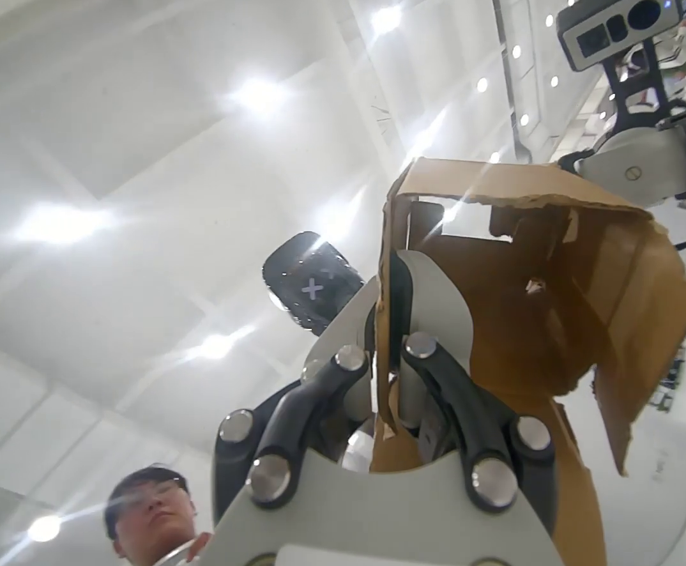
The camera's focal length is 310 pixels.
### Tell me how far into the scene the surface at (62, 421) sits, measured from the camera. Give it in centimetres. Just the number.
401.1

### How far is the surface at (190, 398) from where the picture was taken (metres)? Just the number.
4.505

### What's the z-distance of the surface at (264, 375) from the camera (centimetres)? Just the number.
447.8

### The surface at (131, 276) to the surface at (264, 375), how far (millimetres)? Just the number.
2082

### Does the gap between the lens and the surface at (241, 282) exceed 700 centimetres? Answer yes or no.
No.

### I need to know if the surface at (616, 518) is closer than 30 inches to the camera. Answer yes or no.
Yes.

